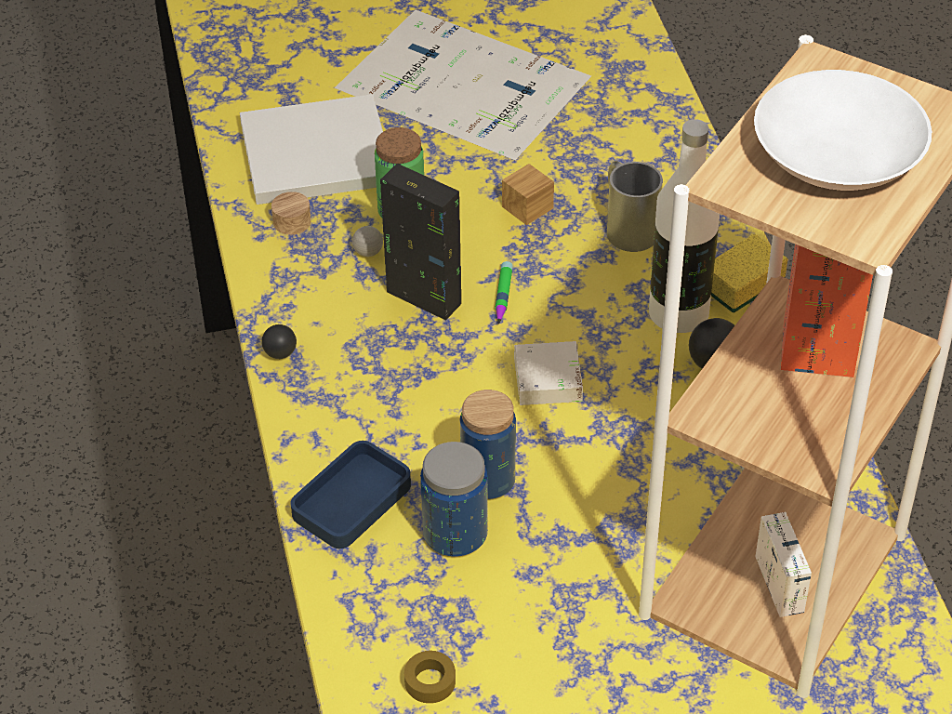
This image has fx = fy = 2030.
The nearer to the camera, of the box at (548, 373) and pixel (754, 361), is pixel (754, 361).
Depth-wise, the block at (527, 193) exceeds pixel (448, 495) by 0.42 m.
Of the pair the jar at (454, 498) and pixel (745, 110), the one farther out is pixel (745, 110).
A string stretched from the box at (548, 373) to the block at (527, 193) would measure 0.30 m.
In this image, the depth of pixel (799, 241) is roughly 1.74 m.
